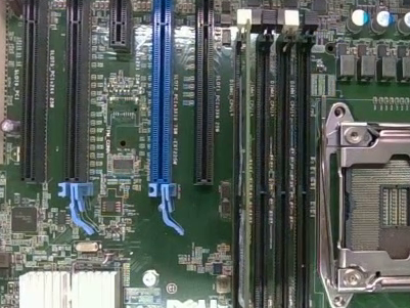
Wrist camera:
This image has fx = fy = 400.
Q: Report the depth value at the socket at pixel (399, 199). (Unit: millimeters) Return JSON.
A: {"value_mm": 193}
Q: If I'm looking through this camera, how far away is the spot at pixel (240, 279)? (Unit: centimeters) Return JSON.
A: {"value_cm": 19.2}
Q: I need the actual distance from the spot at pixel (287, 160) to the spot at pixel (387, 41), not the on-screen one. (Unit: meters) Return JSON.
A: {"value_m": 0.080}
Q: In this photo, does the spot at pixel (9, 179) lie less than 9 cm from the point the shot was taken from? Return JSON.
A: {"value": false}
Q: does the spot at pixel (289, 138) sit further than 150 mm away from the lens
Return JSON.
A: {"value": true}
